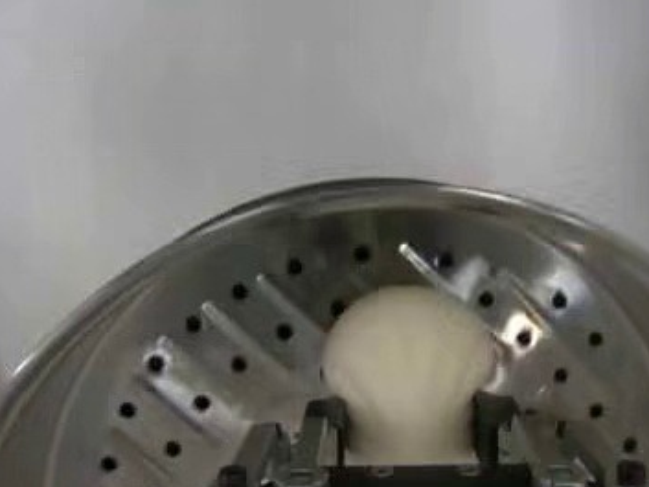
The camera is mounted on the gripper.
I need to know which of the spot at pixel x=534, y=76 and the spot at pixel x=289, y=260 is farther from the camera.
The spot at pixel x=534, y=76
I need to know which of the spot at pixel x=230, y=342 and the spot at pixel x=91, y=120 is farther from the camera.
The spot at pixel x=91, y=120
I need to know which of the spot at pixel x=302, y=304 and the spot at pixel x=2, y=101 is farther from the camera.
The spot at pixel x=2, y=101
How far away from the viewer does the spot at pixel x=129, y=131 sit?
15 in
